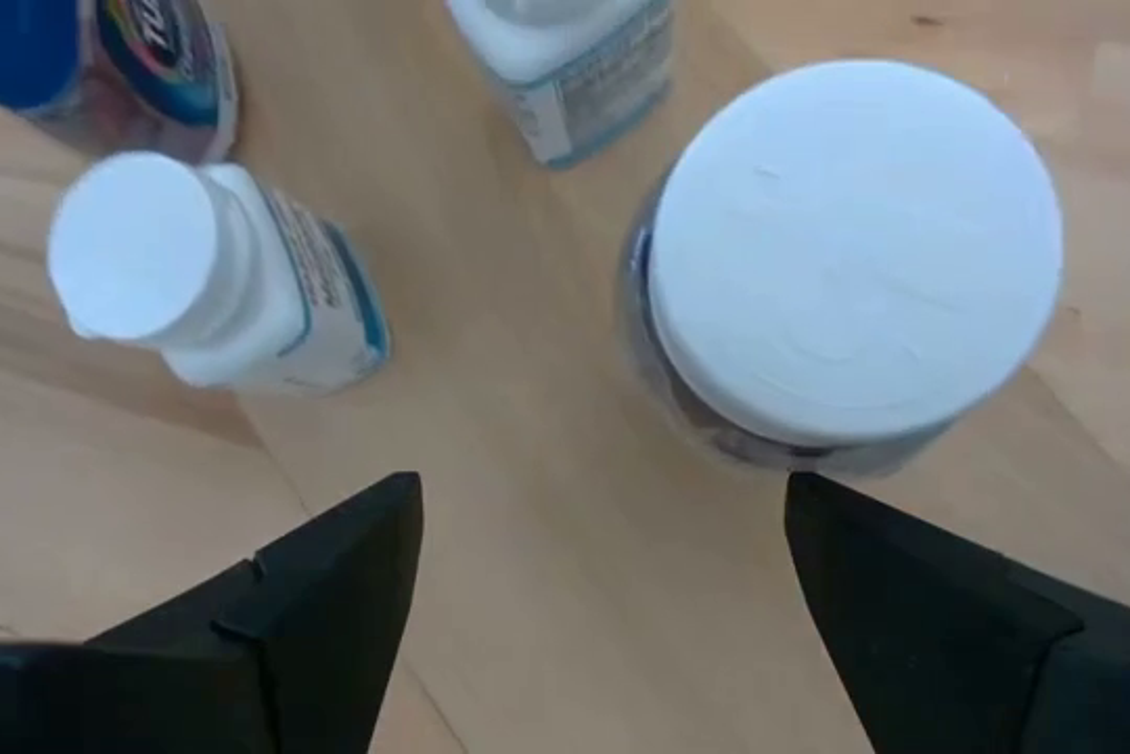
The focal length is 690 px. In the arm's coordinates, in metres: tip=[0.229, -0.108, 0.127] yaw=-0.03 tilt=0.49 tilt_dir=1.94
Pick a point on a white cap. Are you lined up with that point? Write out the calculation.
White cap: at (850, 248)
Where the gripper would land: (646, 473)
Gap right in the picture ≈ 0.032 m
Gap up in the picture ≈ 0.032 m
Picture right, in the arm's axes = (cos(yaw), sin(yaw)) = (cos(-0.03), sin(-0.03)) = (1.000, -0.030)
Picture up, in the arm's axes = (-sin(yaw), cos(yaw)) = (0.030, 1.000)
Move = gap right × picture right + gap up × picture up = 0.032 × (1.000, -0.030) + 0.032 × (0.030, 1.000) = (0.033, 0.031) m
Goal = tip + move = (0.229, -0.108) + (0.033, 0.031) = (0.262, -0.077) m
Distance to move = √(0.033² + 0.031²) = 0.045 m
Lined up (within 0.02 m)? 0.045 ≥ 0.02, so no
